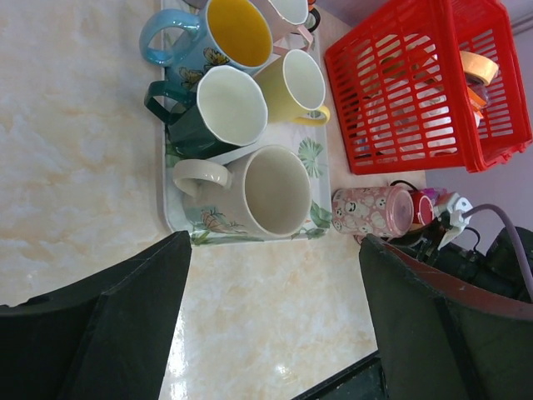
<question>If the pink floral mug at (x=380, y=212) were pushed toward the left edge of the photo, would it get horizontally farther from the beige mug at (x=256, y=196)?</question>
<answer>No</answer>
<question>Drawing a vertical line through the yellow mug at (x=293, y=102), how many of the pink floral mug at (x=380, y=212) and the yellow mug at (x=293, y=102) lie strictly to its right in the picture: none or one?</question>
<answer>One</answer>
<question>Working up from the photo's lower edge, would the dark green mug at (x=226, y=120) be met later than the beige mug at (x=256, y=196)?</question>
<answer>Yes</answer>
